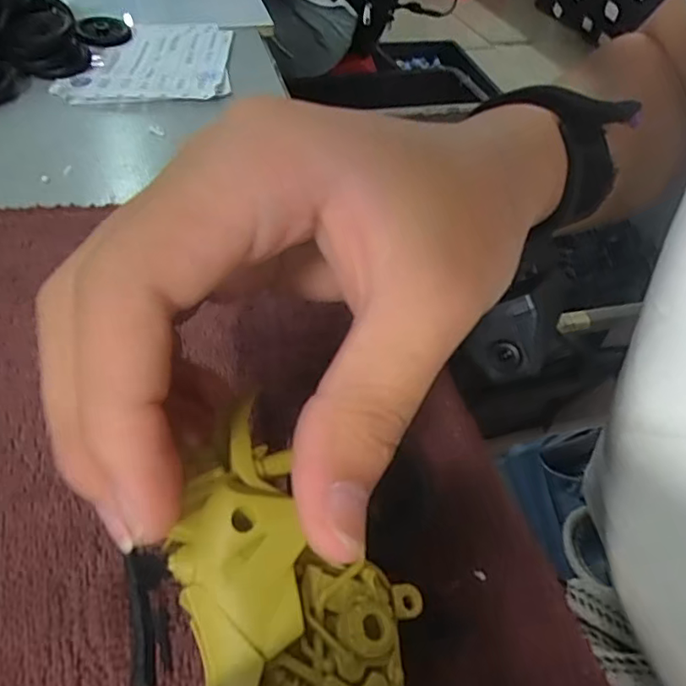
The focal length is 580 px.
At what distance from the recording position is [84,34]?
15.98 inches

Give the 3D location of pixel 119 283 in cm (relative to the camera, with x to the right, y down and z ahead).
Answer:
(-3.6, -1.0, 9.3)

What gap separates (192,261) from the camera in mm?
97

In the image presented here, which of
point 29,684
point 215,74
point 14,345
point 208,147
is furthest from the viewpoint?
point 215,74

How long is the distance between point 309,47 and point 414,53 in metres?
1.367

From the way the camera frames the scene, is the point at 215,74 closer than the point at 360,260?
No

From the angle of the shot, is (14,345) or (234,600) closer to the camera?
(234,600)

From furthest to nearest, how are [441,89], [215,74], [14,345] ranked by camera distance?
1. [441,89]
2. [215,74]
3. [14,345]

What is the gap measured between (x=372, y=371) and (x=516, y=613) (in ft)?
0.259

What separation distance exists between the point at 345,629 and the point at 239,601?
2.0cm

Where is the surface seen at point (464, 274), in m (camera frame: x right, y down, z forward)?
(0.024, -0.014, 0.115)

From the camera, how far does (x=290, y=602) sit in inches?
4.12

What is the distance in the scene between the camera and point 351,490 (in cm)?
10.6

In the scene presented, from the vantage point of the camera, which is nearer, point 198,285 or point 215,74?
point 198,285

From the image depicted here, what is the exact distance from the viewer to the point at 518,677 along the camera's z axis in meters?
0.136

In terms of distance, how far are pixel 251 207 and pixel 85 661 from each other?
0.364 ft

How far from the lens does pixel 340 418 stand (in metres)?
0.108

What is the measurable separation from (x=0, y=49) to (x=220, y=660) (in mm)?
398

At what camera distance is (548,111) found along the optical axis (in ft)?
0.608

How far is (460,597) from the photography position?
14.6 centimetres

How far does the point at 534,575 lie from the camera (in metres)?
0.154

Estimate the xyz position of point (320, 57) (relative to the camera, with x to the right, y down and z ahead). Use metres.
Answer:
(-0.048, -0.611, 1.228)

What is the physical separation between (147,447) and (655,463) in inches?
7.23
